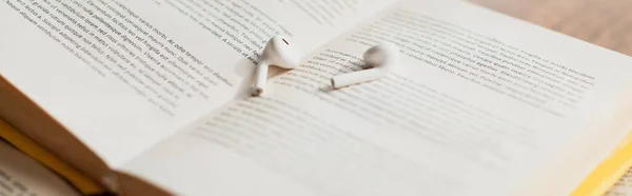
camera depth of the white wireless earphone at column 372, row 59 - 23.2 in.
range to the earphone stem at column 357, row 77 - 22.7 in.
sensor-to-spot at pixel column 612, row 126 distance - 21.9 in.
measured depth of the spot at pixel column 259, row 86 - 22.5 in.
camera depth of the spot at pixel column 618, row 120 - 22.1 in.
distance camera to the spot at pixel column 414, row 86 - 22.7 in.
